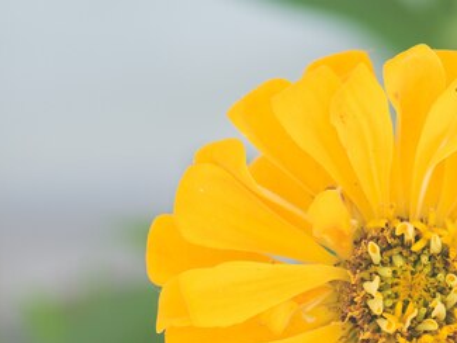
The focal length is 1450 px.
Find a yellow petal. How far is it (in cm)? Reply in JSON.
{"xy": [411, 108], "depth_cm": 20.0}
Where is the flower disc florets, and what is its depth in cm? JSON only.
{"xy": [411, 290], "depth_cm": 22.0}
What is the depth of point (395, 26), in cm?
32.9
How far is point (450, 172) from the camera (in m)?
0.210
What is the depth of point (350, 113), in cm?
19.4
